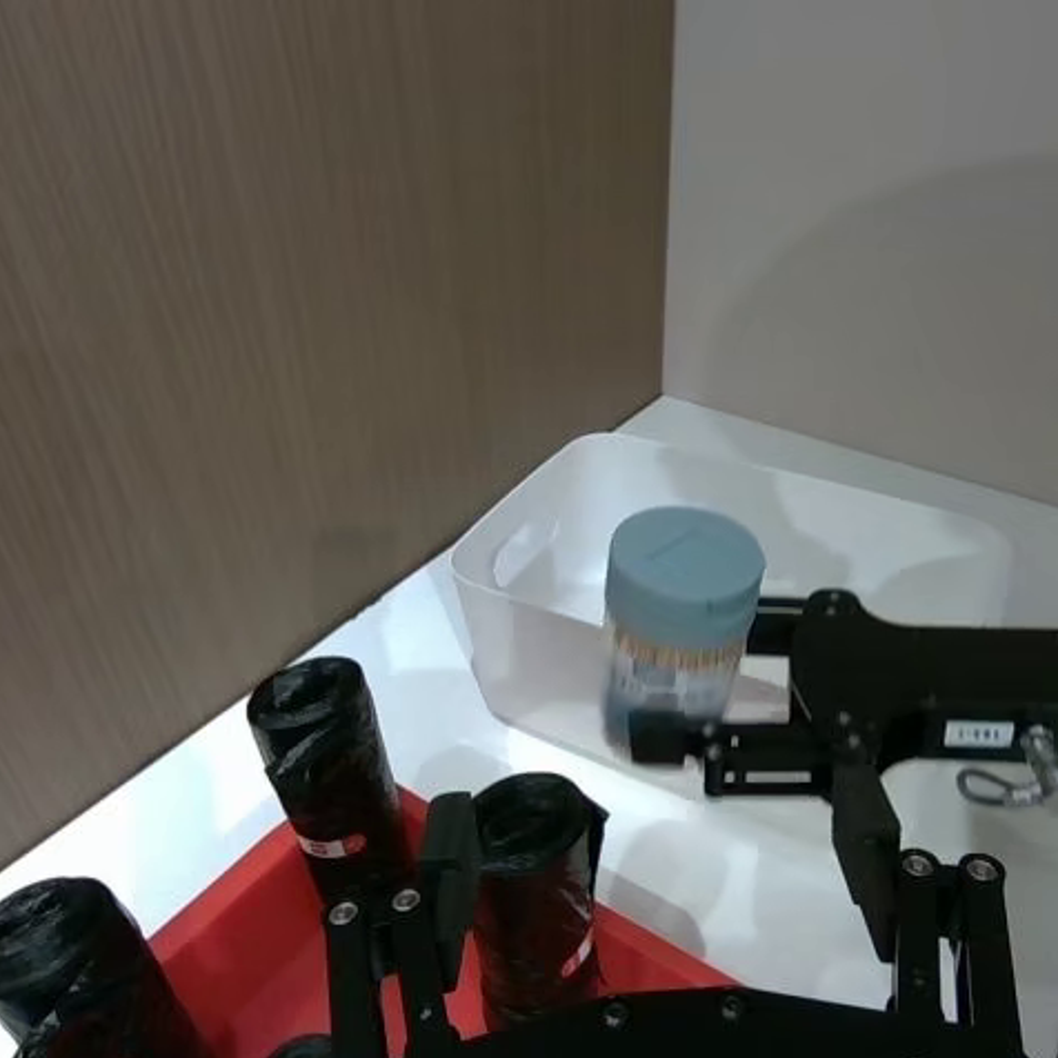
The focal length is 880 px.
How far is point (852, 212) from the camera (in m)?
0.741
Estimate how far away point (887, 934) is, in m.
0.155
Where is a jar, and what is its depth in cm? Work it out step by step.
Position in the image: (687, 567)
Opposite edges: (681, 711), (686, 506)
Span in pixels = sqrt((686 - 681)^2 + (711 - 506)^2) = 205 px
Actual span ≈ 6.8 cm
Depth = focal length * actual span / span in pixels = 880 * 6.8 / 205 = 29.2 cm
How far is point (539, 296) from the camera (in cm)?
70.4
